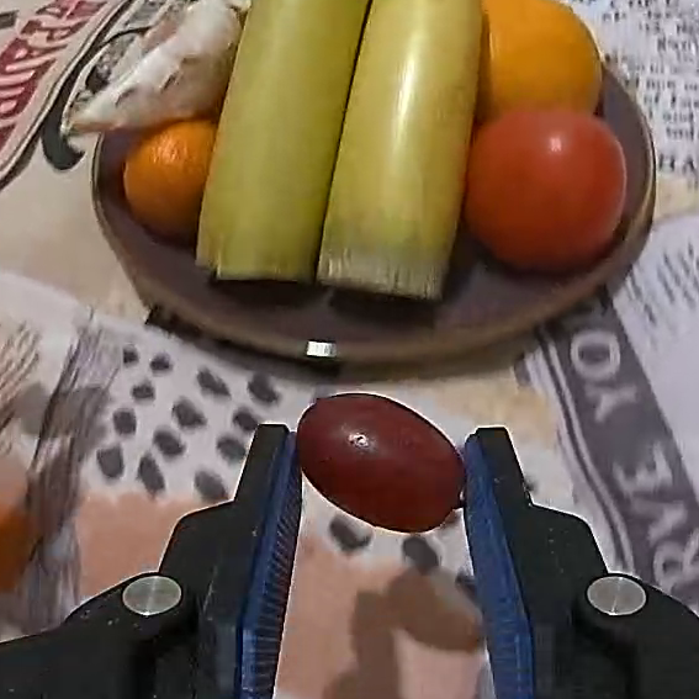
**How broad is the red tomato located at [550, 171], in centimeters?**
4.4 cm

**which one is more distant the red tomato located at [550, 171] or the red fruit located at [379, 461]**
the red tomato

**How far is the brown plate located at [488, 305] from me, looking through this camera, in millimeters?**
208 mm

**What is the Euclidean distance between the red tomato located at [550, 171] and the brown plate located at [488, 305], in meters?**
0.040 m

